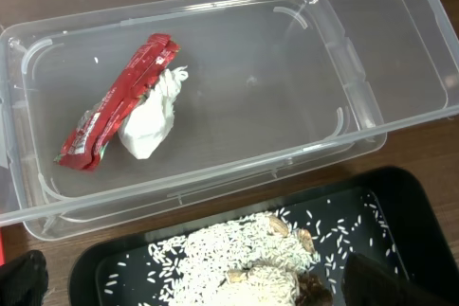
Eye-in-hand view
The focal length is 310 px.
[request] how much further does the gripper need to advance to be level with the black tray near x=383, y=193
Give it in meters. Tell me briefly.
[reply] 0.154 m.
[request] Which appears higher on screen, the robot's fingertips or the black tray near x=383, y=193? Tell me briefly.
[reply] The black tray near x=383, y=193 is higher in the image.
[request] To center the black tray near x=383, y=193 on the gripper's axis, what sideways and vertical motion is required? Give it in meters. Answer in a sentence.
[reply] It's 0.161 m to the right and 0.069 m down in the gripper's frame.
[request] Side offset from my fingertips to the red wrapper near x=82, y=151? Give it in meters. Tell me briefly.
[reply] Best guess: 0.077 m to the left.
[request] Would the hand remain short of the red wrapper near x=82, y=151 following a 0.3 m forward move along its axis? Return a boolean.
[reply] False
